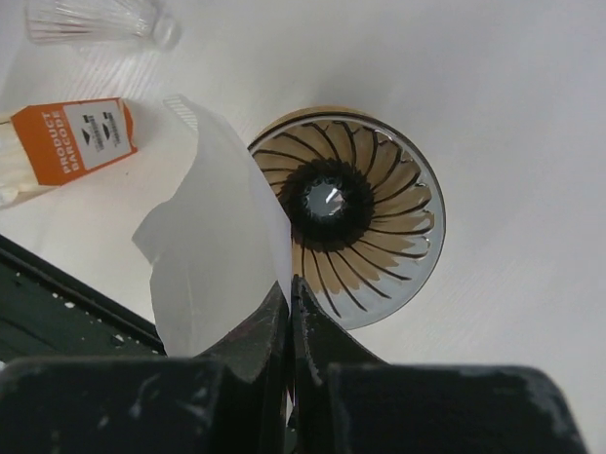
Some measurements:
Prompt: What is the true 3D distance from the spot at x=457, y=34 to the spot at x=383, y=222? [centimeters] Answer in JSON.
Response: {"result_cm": 22.2}

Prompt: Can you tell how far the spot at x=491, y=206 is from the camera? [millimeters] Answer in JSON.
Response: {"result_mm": 377}

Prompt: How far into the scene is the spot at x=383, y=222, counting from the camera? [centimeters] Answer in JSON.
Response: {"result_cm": 22.2}

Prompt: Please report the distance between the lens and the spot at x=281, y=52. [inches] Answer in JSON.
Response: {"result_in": 13.6}

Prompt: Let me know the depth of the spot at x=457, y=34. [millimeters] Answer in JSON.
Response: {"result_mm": 337}

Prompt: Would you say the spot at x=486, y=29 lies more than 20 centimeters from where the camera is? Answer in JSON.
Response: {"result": true}

